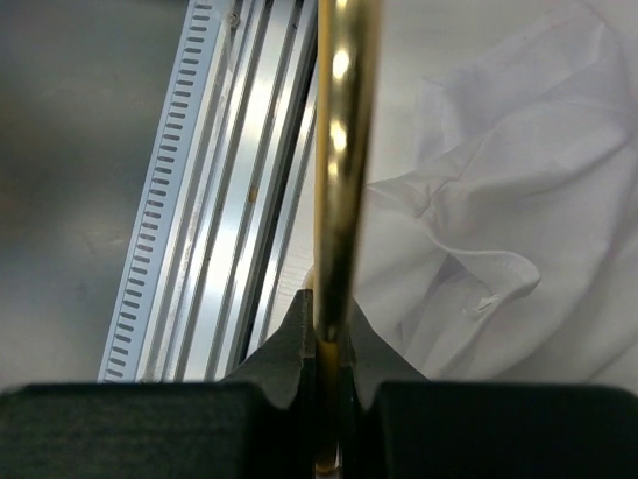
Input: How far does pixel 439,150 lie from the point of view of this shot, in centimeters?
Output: about 37.3 centimeters
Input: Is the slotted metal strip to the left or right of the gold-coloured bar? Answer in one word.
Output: Left
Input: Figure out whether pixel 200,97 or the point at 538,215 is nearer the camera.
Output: the point at 538,215
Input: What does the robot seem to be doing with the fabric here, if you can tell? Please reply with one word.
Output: Unclear
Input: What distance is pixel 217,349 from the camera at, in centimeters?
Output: about 41.3 centimeters
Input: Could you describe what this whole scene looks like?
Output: A crumpled white cloth lies on a pale surface on the right, beside shiny metal rails and a strip with a row of slots. A blurry gold-coloured bar runs down the middle close to the camera, and dark gripper parts fill the bottom edge. The area at the far left is a dull grey.
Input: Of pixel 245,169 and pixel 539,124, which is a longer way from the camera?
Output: pixel 245,169
